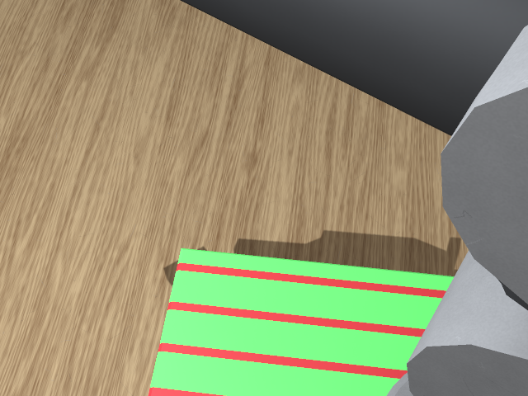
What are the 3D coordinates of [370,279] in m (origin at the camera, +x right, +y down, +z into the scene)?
(0.067, 0.051, 0.493)

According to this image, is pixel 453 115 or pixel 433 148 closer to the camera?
pixel 453 115

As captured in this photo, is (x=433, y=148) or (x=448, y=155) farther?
(x=433, y=148)

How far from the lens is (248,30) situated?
0.807 feet

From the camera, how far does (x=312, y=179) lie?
1382 millimetres

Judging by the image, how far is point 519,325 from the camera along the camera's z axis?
234 mm

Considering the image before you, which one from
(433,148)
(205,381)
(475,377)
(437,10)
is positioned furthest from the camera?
(433,148)

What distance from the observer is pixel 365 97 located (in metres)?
1.495

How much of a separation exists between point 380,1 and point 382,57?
0.048 feet

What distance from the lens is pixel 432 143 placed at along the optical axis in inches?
56.18

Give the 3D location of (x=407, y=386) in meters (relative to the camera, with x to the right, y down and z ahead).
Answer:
(0.076, 0.099, 0.414)

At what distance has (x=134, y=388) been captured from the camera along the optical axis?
45.60 inches

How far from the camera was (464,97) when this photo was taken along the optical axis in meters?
0.196

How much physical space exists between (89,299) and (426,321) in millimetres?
862

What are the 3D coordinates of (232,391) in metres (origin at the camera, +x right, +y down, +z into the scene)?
(-0.018, 0.111, 0.450)

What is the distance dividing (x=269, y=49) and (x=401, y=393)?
1232 millimetres

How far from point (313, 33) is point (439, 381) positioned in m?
0.125

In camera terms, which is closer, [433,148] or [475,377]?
[475,377]

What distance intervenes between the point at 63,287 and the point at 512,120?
116.8 centimetres

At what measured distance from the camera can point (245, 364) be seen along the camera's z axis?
460mm

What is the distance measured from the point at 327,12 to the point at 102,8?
1.522 m

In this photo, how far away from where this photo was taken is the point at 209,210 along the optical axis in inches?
52.95

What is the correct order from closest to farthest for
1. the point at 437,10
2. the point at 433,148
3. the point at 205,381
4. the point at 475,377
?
the point at 437,10, the point at 475,377, the point at 205,381, the point at 433,148
